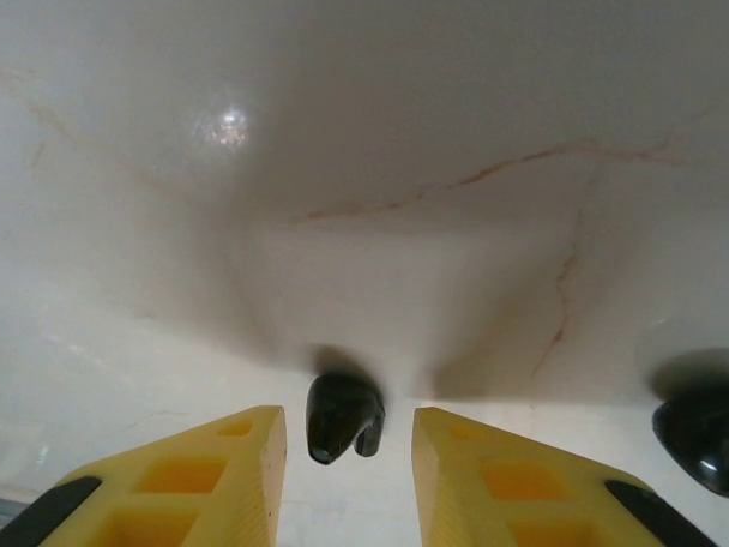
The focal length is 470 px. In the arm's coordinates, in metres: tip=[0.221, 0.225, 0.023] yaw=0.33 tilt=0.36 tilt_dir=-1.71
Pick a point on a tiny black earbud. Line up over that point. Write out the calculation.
Tiny black earbud: pixel (336, 409)
Spot straight below the gripper: (349, 428)
Error right in the picture ≈ -0.002 m
Error up in the picture ≈ 0.007 m
Picture right, in the arm's axes = (cos(yaw), sin(yaw)) = (cos(0.33), sin(0.33)) = (0.946, 0.324)
Picture up, in the arm's axes = (-sin(yaw), cos(yaw)) = (-0.324, 0.946)
Move = error right × picture right + error up × picture up = -0.002 × (0.946, 0.324) + 0.007 × (-0.324, 0.946) = (-0.004, 0.006) m
Goal = tip + move = (0.221, 0.225) + (-0.004, 0.006) = (0.217, 0.231) m
Length of the move = √((-0.004)² + 0.006²) = 0.007 m
Lined up before moving (within 0.02 m)? 0.007 < 0.02, so yes
